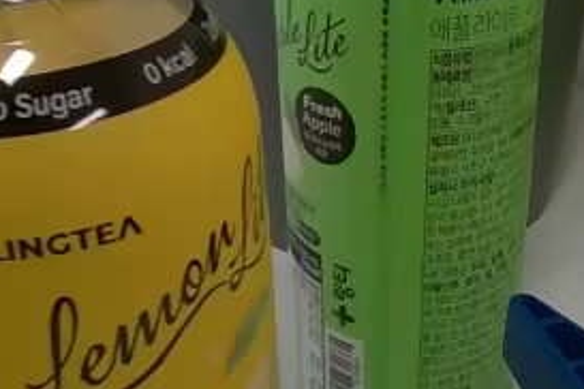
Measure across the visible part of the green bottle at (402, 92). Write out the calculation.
Real size ≈ 5.9 cm
Edges: (281, 92), (535, 92)
Apparent size = 535 − 281 = 254 px
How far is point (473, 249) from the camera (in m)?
0.200
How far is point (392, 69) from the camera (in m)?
0.180
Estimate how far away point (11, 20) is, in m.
0.106
